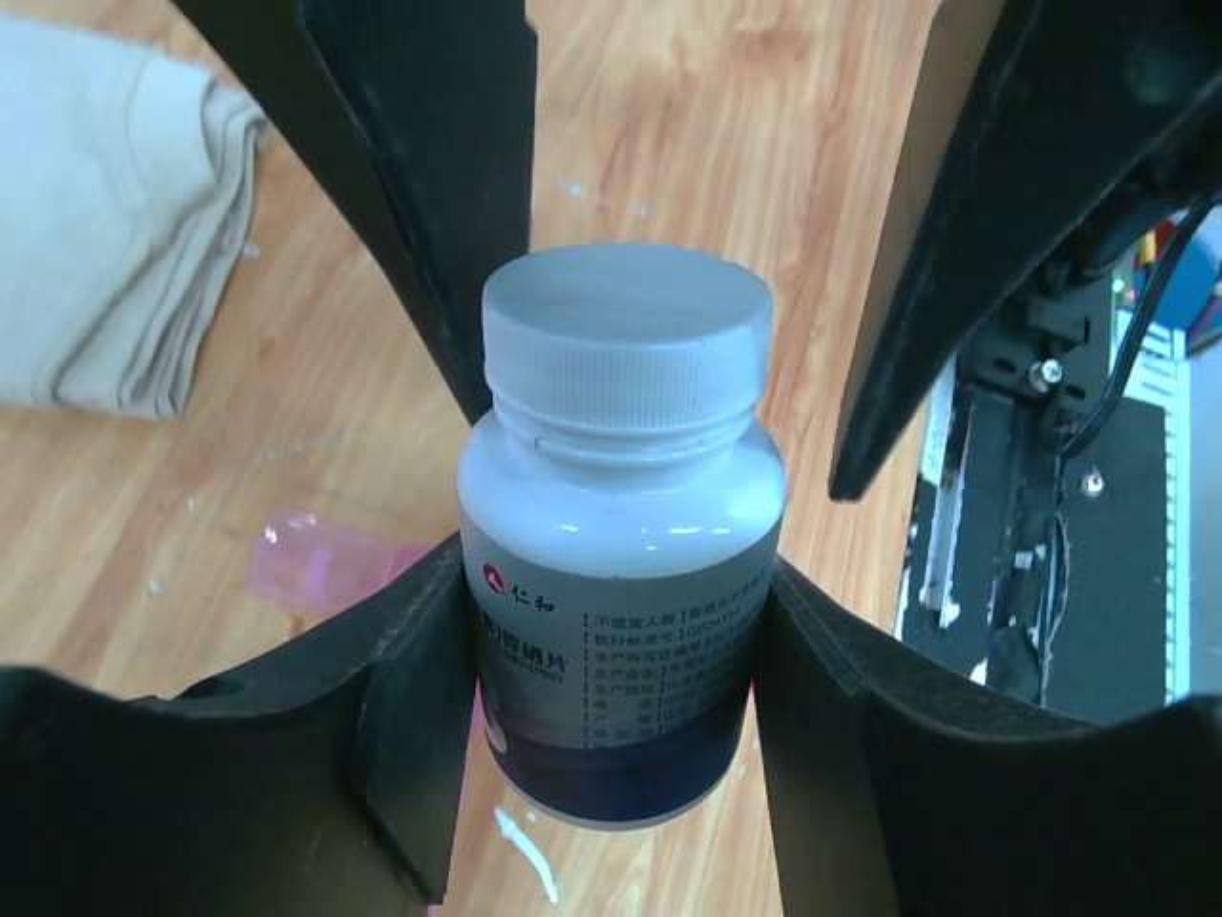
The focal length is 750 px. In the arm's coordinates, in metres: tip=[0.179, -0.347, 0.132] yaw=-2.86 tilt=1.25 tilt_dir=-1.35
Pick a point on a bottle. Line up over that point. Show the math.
Bottle: at (621, 472)
Where the gripper would land: (619, 558)
Gap right in the image ≈ -0.008 m
Gap up in the image ≈ -0.004 m
Image right, in the arm's axes = (cos(yaw), sin(yaw)) = (cos(-2.86), sin(-2.86)) = (-0.961, -0.278)
Image up, in the arm's axes = (-sin(yaw), cos(yaw)) = (0.278, -0.961)
Move = gap right × image right + gap up × image up = -0.008 × (-0.961, -0.278) + (-0.004) × (0.278, -0.961) = (0.007, 0.006) m
Target = tip + move = (0.179, -0.347) + (0.007, 0.006) = (0.186, -0.341) m
Distance to move = √(0.007² + 0.006²) = 0.009 m
Already lined up (within 0.02 m)? 0.009 < 0.02, so yes
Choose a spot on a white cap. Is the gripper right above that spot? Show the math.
White cap: at (608, 335)
Where the gripper would land: (619, 558)
Gap right in the image ≈ -0.012 m
Gap up in the image ≈ 0.008 m
Image right, in the arm's axes = (cos(yaw), sin(yaw)) = (cos(-2.86), sin(-2.86)) = (-0.961, -0.278)
Image up, in the arm's axes = (-sin(yaw), cos(yaw)) = (0.278, -0.961)
Move = gap right × image right + gap up × image up = -0.012 × (-0.961, -0.278) + 0.008 × (0.278, -0.961) = (0.014, -0.004) m
Target = tip + move = (0.179, -0.347) + (0.014, -0.004) = (0.193, -0.351) m
Distance to move = √(0.014² + (-0.004)²) = 0.015 m
Lined up (within 0.02 m)? 0.015 < 0.02, so yes
